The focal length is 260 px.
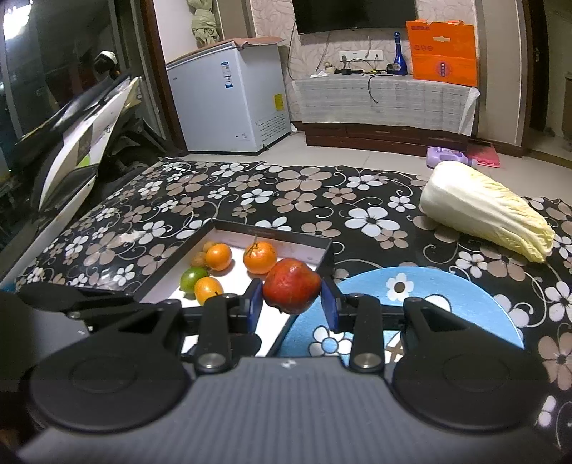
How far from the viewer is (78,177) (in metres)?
0.87

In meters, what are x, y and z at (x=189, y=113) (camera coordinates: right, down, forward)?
(-0.856, -0.900, 2.016)

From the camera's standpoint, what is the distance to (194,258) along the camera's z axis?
314mm

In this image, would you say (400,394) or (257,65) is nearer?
(400,394)

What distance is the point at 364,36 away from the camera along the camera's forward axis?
158.6 cm

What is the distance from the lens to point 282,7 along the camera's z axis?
5.510 ft

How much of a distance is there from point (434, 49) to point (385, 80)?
37.9 centimetres

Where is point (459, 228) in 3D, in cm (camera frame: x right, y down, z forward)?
(22.1, 1.2, 29.6)

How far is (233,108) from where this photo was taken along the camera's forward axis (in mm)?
1784

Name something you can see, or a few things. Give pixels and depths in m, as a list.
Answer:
- flowered tablecloth [297, 189]: 0.470 m
- cabbage [486, 211]: 0.255 m
- blue plate [447, 296]: 0.213 m

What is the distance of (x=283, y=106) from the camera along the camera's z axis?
6.920 feet

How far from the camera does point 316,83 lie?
1.60 metres

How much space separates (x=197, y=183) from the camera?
0.56 metres

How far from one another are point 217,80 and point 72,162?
48.33 inches

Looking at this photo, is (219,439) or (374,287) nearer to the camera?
(219,439)

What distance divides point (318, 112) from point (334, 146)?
27.1 centimetres

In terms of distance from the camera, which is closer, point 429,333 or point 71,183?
point 429,333

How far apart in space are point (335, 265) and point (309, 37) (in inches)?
83.76
